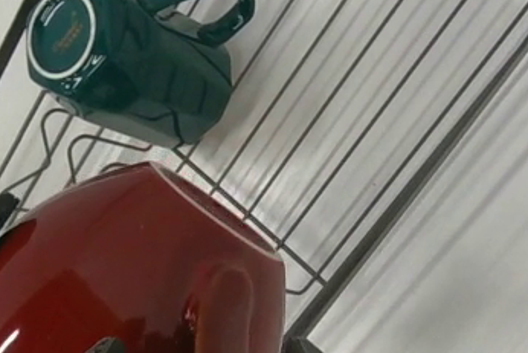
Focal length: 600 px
Q1. Swiping the teal mug away from the gripper: left or right, from the camera's view?
A1. left

Q2. If the teal mug were removed, would the number of items to the left of the gripper, from the camera's view, go down?
A2. yes

Q3. If this photo were printed across a two-page spread, which page would the red cup be on, left or right?
A3. left

Q4. Which way does the red cup travel if it's shoved inward, toward the photo's middle, left or right?
A4. right

